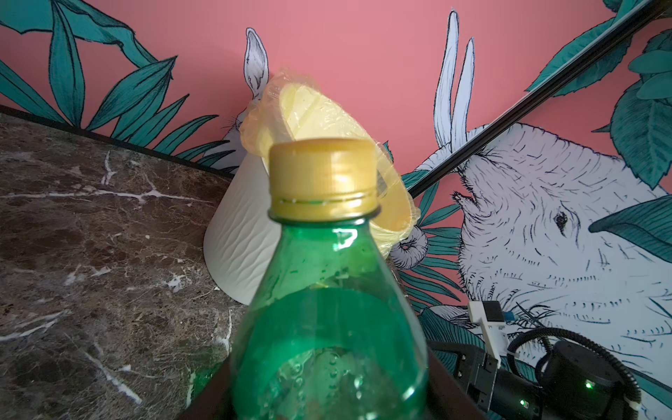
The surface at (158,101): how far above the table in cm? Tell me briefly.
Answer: Its height is 8.9 centimetres.
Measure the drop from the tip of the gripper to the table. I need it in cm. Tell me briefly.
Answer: I'd estimate 33.9 centimetres.
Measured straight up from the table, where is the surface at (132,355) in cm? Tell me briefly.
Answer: Its height is 0.0 centimetres.
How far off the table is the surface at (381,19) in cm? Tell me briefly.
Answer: Its height is 43.5 centimetres.
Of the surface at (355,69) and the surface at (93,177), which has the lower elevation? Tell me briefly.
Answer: It's the surface at (93,177).
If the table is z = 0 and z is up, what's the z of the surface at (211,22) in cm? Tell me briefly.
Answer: Its height is 25.5 centimetres.
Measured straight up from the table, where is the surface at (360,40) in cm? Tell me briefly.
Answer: It's 38.6 centimetres up.
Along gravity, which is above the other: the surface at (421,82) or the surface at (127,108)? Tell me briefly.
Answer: It's the surface at (421,82).
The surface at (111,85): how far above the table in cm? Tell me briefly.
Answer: Its height is 8.4 centimetres.
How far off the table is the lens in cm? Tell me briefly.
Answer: The camera is at 41.7 centimetres.
